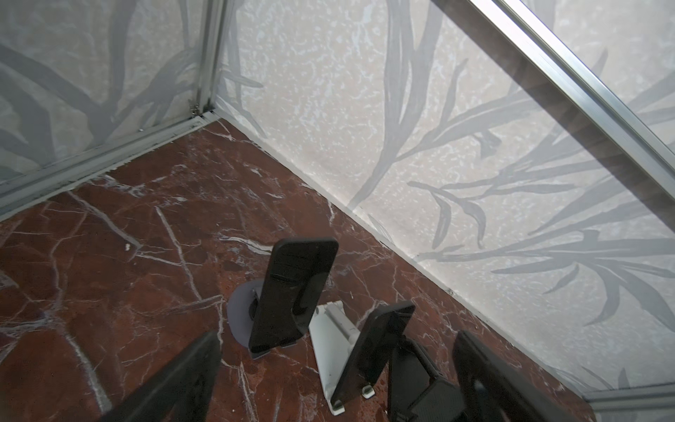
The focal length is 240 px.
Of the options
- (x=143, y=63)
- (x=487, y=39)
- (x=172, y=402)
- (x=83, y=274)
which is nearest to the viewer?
(x=172, y=402)

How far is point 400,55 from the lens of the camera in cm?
37.7

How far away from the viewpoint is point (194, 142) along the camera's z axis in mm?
425

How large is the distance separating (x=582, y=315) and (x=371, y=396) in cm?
53.1

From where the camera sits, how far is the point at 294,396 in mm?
291

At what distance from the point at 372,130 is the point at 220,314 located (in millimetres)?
378

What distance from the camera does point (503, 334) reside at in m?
0.612

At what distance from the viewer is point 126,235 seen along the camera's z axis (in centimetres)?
29.5

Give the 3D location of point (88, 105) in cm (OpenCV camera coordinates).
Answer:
(-35.4, -14.0, 33.7)

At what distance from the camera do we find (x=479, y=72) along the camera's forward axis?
35.7 centimetres

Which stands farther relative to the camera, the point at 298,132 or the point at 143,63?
the point at 298,132

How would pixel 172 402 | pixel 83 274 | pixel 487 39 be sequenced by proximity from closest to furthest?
pixel 172 402 → pixel 83 274 → pixel 487 39

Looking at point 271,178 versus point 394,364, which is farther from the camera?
point 271,178

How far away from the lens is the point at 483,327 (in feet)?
1.813

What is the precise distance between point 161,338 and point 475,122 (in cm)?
51.8

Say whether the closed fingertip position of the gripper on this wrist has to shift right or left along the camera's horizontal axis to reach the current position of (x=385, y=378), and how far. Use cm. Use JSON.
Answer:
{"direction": "right", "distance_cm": 7.5}

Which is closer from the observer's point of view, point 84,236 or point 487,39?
point 84,236

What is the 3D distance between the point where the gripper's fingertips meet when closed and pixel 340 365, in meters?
0.273

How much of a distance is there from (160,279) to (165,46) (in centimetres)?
34.9

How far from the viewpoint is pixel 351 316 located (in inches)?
15.42

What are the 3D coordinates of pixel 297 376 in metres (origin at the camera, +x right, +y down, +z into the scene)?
(-0.050, 0.200, 0.304)

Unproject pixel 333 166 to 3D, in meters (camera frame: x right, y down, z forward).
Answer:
(-0.007, -0.090, 0.526)

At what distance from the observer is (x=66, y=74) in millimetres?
295

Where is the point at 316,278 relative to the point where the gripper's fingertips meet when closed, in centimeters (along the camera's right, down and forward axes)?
(-2.1, 1.8, 16.2)

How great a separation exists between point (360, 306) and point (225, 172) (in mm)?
327

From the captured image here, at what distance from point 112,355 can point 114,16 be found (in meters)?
0.378

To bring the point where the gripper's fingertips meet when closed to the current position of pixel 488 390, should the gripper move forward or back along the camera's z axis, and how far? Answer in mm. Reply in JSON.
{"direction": "back", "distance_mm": 20}
